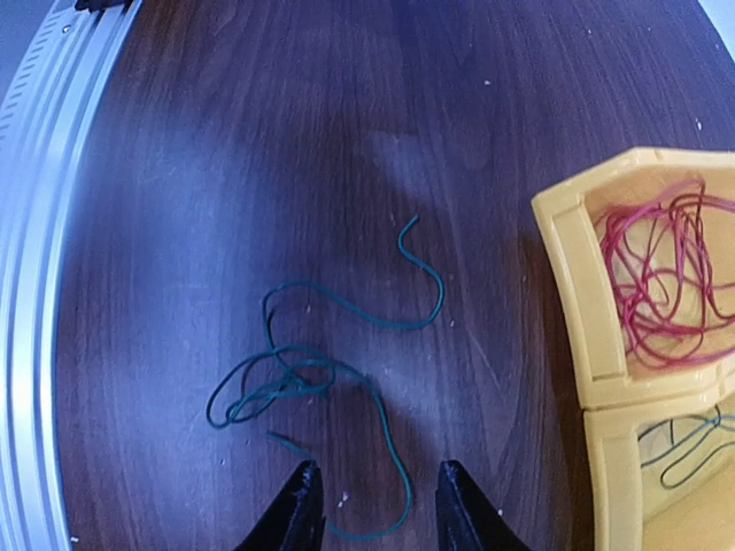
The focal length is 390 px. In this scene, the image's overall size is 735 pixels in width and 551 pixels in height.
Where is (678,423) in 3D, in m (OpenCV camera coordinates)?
(0.216, 0.106, 0.203)

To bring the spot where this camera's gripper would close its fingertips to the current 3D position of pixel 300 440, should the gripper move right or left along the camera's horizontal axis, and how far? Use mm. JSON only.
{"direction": "left", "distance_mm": 40}

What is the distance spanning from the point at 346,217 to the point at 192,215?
91mm

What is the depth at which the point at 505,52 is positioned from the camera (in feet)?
0.845

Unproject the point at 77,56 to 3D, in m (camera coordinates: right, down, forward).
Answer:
(-0.253, -0.185, 0.230)

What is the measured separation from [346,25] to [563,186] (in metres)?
0.195

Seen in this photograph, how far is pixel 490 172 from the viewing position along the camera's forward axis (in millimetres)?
232

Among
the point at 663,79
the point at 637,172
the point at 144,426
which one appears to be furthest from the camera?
the point at 663,79

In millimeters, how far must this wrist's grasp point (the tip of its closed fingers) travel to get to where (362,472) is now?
110

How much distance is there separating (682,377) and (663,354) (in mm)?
89

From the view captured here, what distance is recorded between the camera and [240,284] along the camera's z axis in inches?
8.09

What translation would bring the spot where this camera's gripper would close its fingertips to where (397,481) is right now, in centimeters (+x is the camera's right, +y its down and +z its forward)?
(1.2, 5.7, 9.7)

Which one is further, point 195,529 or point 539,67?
point 539,67

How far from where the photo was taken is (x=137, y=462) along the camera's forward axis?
178mm

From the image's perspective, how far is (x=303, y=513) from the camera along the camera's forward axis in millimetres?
71

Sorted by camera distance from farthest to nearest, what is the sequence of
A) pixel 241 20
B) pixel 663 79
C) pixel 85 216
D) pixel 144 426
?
1. pixel 663 79
2. pixel 241 20
3. pixel 85 216
4. pixel 144 426

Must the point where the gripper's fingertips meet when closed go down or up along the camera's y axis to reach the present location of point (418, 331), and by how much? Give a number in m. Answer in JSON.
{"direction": "up", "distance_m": 0.023}

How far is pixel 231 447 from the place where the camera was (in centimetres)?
18.6

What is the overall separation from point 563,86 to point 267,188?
0.234 metres

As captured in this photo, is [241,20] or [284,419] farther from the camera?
[241,20]

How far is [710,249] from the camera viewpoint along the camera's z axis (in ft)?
0.719

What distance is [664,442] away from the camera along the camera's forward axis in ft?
0.654

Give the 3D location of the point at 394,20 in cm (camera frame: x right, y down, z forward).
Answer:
(1.6, -19.4, 25.6)

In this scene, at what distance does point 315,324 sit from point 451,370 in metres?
0.078

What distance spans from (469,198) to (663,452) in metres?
0.224

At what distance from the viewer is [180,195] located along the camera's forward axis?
21.3cm

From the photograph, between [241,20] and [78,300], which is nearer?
[78,300]
